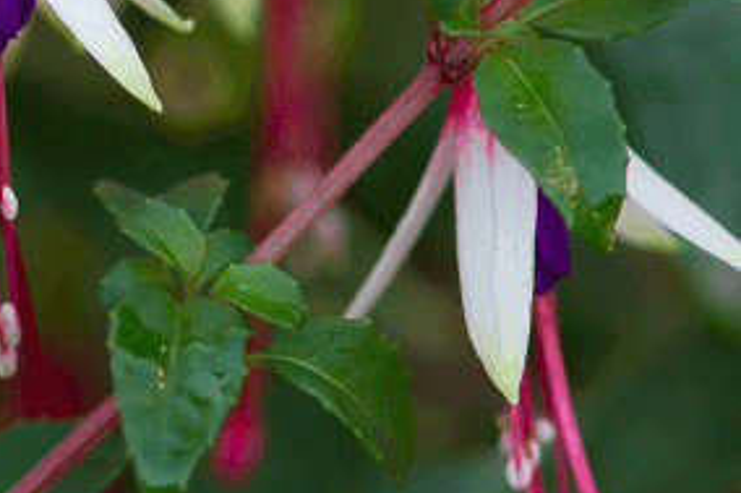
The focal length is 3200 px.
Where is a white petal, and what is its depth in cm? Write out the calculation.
Location: (494, 246)
Edges: (470, 87), (510, 400)
Span in pixels = √((510 - 470)² + (400 - 87)²) = 316 px
Real span ≈ 2.2 cm
Distance = focal length × real span / span in pixels = 3200 × 2.2 / 316 = 22.3 cm
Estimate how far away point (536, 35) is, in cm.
22.5
